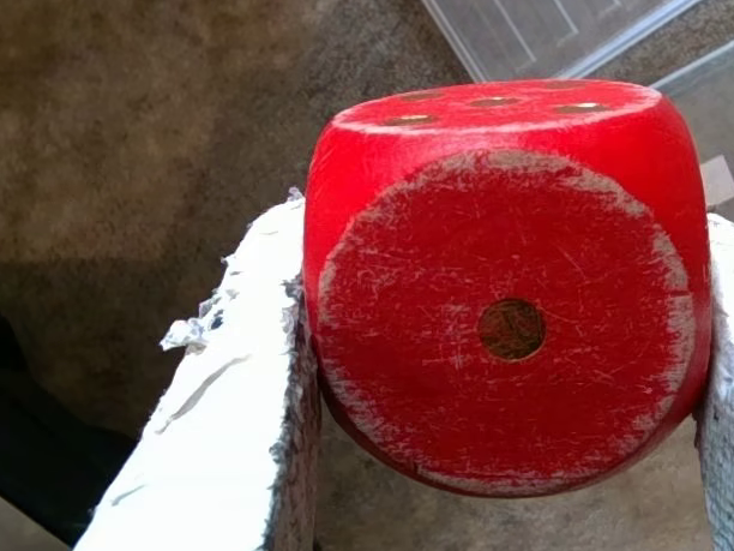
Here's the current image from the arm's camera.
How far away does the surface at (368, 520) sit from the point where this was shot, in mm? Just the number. 583
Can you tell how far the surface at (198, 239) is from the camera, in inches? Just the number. 22.0
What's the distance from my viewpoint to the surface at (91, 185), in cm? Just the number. 56.0
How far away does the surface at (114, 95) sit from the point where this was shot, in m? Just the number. 0.547
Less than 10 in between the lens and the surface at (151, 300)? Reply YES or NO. NO
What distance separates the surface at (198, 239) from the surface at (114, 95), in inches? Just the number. 4.4
